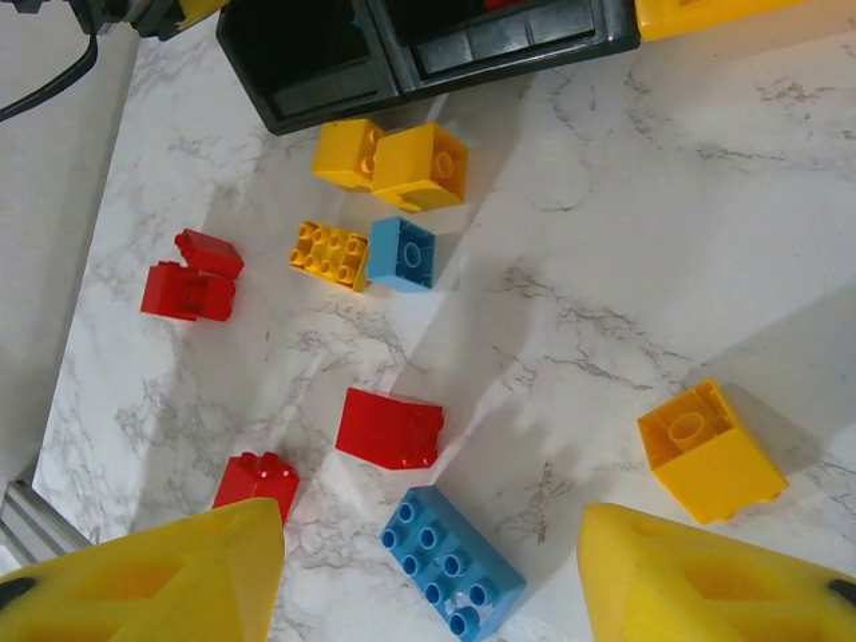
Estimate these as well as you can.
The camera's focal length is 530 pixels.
Prompt: Is the yellow lego at pixel 709,448 down or up from the long blue lego at pixel 448,562, going by the image?
Response: Up.

Prompt: Ignoring horizontal offset, is the long blue lego at pixel 448,562 down or up from the red lego at pixel 389,428 in the frame?
Response: Down.

Prompt: relative to the yellow lego at pixel 709,448, is the red lego at pixel 389,428 left or right in the picture?
Response: Left.

Prompt: For the yellow lego at pixel 709,448, the stationary target, which direction must the long blue lego at pixel 448,562 be moved horizontally in the image?
Response: Right.

Prompt: To end up at the red lego at pixel 389,428, does the yellow lego at pixel 709,448 have to move farther from the camera or closer to it?
Response: Farther.

